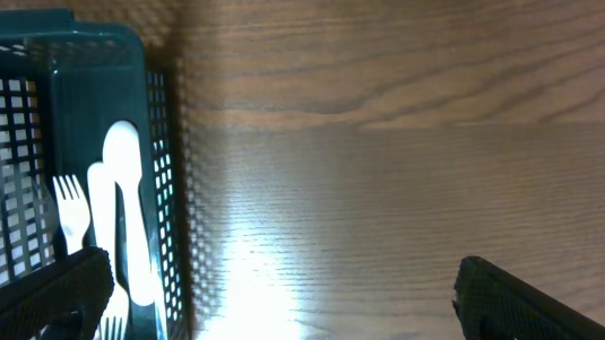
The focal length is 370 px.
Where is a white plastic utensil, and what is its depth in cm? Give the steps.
Pixel: (121, 146)
Opposite edges: (117, 121), (138, 304)
Size in pixels = sqrt((138 - 117)^2 + (304 - 121)^2) = 184 px
Physical size ≈ 15.7 cm
Distance = focal length * physical size / size in pixels = 370 * 15.7 / 184 = 31.6 cm
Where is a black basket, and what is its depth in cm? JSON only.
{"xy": [46, 76], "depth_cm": 29.5}
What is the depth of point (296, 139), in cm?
30.4
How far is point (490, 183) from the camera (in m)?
0.301
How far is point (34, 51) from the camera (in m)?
0.246
